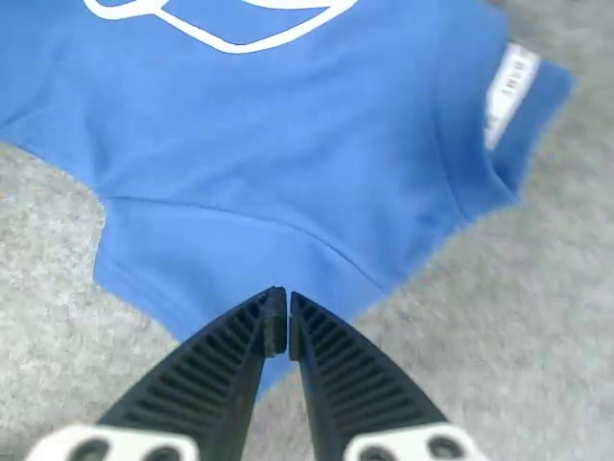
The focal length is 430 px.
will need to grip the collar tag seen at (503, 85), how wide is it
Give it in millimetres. 15 millimetres or so.
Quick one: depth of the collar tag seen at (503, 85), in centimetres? About 18.8 centimetres.
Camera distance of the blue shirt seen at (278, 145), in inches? Close to 7.8 inches.
